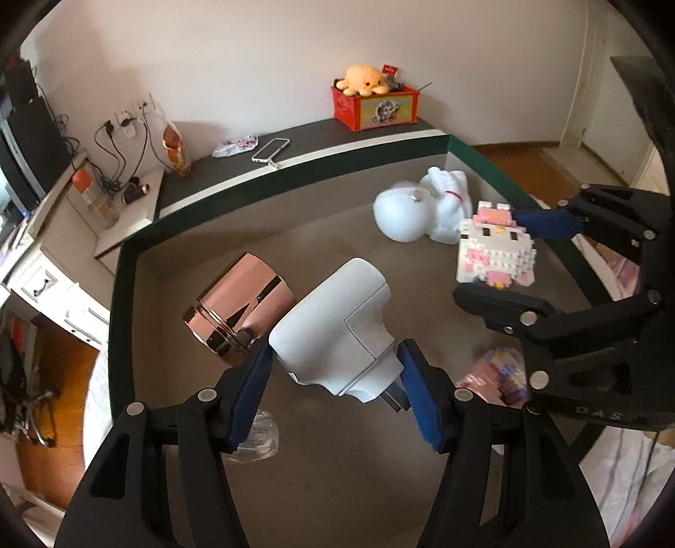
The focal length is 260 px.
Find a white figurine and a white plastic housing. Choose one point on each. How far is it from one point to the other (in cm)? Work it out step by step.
White figurine: pixel (409, 212), depth ≈ 15.3 cm
White plastic housing: pixel (333, 341), depth ≈ 9.9 cm
Gap in the image plane ≈ 8.1 cm
Depth gap = 15.3 − 9.9 = 5.4 cm
Total distance = √(gap in the image plane² + depth gap²) = √(8.1² + 5.4²) = 9.7 cm
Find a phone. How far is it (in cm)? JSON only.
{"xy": [275, 145], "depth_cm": 89.1}
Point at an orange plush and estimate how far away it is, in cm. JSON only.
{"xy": [364, 80], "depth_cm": 76.9}
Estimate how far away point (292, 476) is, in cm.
10.7
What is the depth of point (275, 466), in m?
0.110
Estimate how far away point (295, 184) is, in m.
0.172
